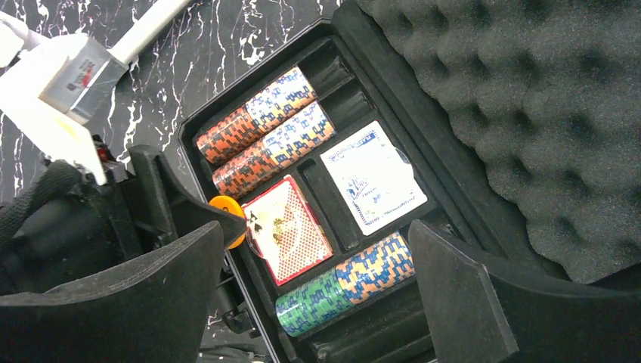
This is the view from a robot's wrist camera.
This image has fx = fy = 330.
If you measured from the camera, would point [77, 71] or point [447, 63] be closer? Point [77, 71] is nearer.
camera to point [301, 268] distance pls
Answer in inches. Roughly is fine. I'd estimate 13 inches.
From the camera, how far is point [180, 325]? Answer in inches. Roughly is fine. Approximately 4 inches.
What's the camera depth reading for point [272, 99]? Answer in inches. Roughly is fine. Around 13 inches.
